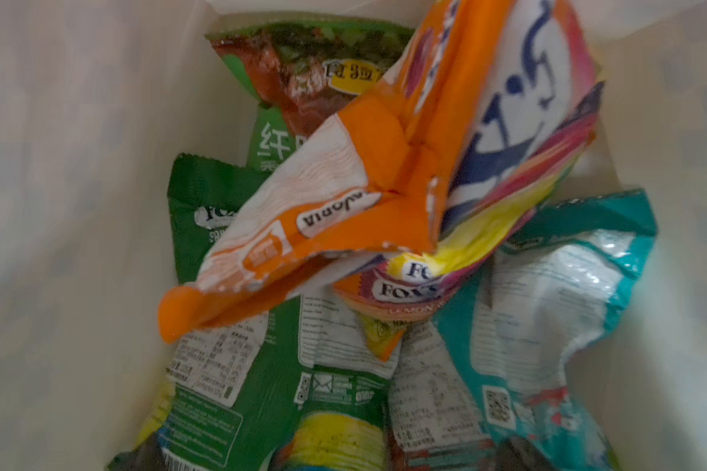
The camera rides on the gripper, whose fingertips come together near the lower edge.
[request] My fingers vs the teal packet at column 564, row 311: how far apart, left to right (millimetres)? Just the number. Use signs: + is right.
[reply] +89
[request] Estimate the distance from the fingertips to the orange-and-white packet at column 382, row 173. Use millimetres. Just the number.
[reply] 64
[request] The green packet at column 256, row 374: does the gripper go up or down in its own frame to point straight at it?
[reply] down
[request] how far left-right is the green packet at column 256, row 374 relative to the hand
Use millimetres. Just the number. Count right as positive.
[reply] -35
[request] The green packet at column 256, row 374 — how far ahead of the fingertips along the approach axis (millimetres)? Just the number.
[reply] 75
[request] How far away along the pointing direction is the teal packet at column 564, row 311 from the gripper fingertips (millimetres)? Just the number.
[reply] 65
